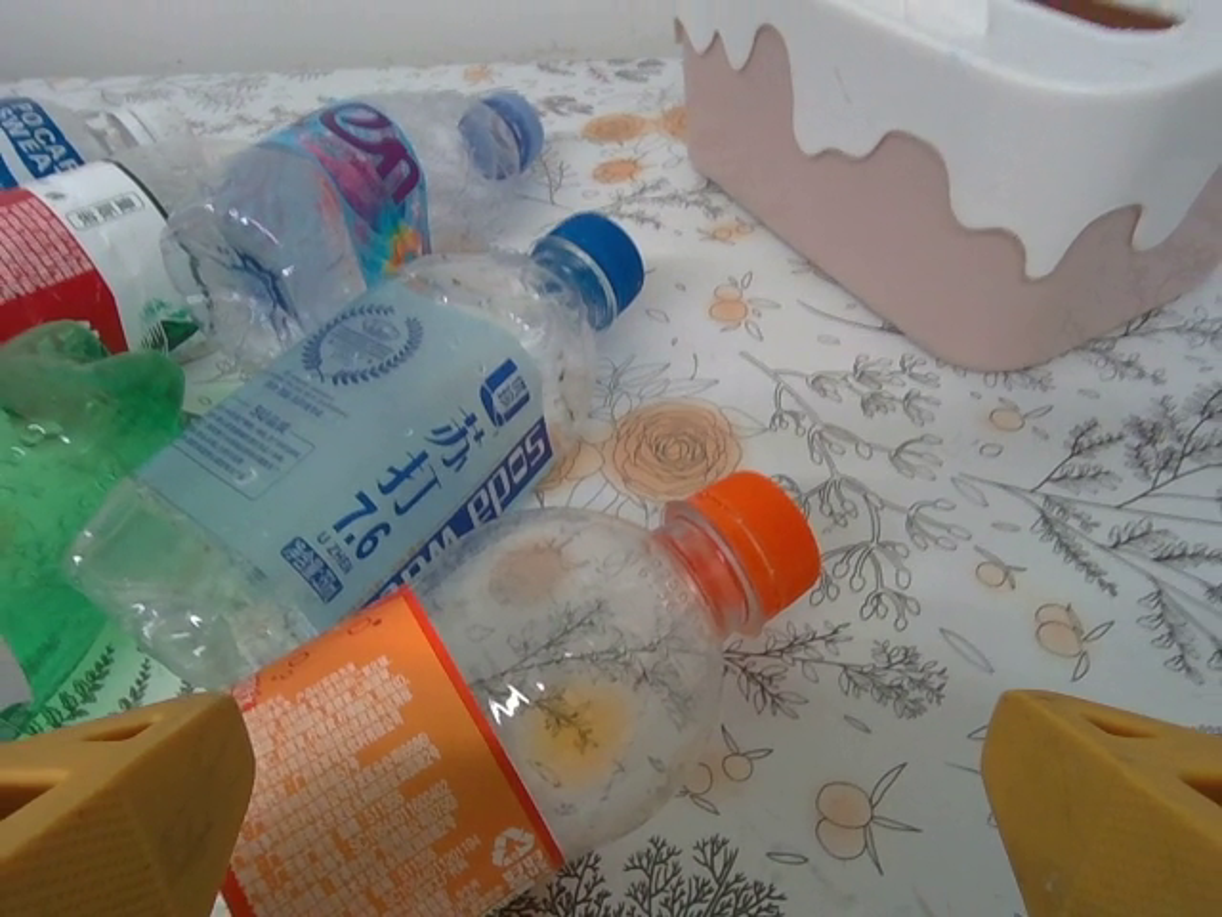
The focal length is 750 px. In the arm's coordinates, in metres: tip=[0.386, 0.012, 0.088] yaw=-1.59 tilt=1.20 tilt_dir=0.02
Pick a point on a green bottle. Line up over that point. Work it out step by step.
Green bottle: pixel (79, 438)
Going straight down, the gripper lands at: (650, 879)
Offset right in the picture ~ -0.125 m
Offset up in the picture ~ 0.081 m
Picture right, in the arm's axes = (cos(yaw), sin(yaw)) = (cos(-1.59), sin(-1.59)) = (-0.019, -1.000)
Picture up, in the arm's axes = (-sin(yaw), cos(yaw)) = (1.000, -0.019)
Move = offset right * picture right + offset up * picture up = -0.125 * (-0.019, -1.000) + 0.081 * (1.000, -0.019) = (0.083, 0.123) m
Goal = tip + move = (0.386, 0.012) + (0.083, 0.123) = (0.469, 0.135) m
Length of the move = sqrt(0.083**2 + 0.123**2) = 0.148 m
Already lined up (within 0.02 m)? 0.148 >= 0.02, so no
